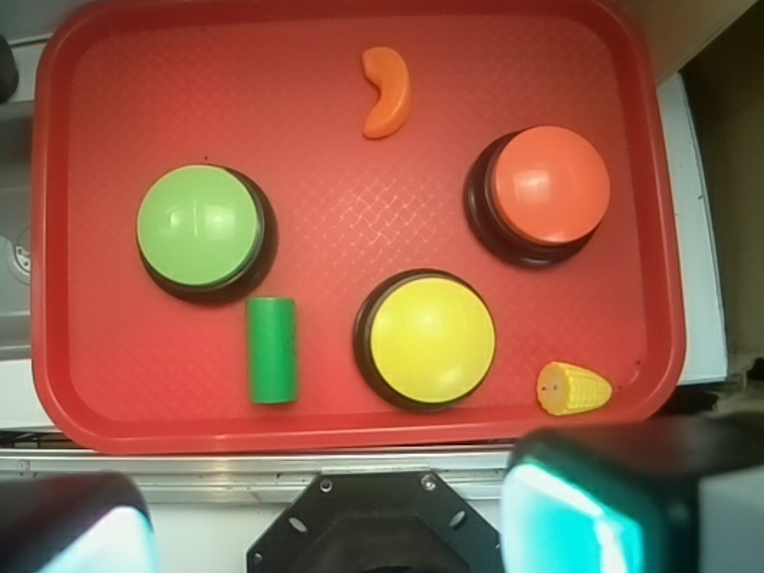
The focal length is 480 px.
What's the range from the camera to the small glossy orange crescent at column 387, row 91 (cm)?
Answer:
About 30.2 cm.
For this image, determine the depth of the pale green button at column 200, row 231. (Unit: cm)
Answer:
Looks like 28.1 cm.
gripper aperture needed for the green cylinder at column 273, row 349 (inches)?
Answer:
That'd be about 1.1 in.
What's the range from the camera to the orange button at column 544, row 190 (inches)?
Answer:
I'd say 10.8 in.
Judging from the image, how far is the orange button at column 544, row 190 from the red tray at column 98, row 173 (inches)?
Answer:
11.2 in
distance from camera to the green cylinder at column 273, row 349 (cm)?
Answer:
It's 28.0 cm away.
